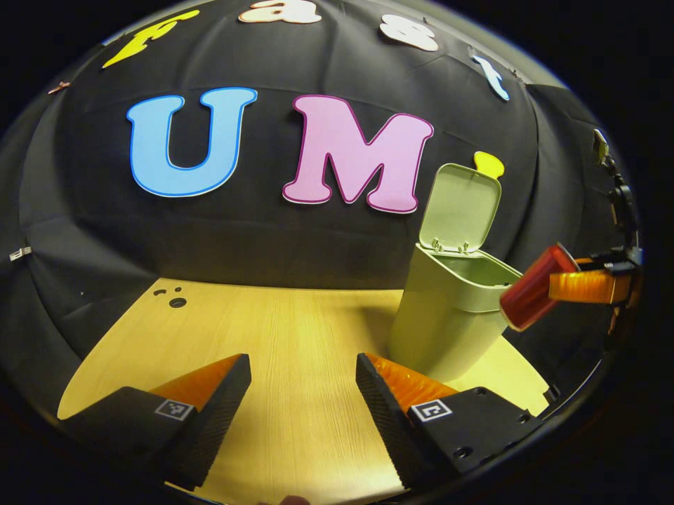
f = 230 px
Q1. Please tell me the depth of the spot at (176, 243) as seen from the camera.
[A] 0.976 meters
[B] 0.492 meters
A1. B

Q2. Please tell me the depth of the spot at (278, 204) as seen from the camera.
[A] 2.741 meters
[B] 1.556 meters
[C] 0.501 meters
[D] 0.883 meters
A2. C

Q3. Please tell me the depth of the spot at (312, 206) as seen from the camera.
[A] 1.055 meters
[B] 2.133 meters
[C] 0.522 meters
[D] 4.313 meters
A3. C

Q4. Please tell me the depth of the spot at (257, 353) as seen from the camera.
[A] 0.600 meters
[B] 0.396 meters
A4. B

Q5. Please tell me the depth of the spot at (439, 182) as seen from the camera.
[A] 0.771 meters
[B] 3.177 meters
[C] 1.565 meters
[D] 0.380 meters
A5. D

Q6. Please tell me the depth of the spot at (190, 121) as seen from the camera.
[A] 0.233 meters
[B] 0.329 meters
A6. B

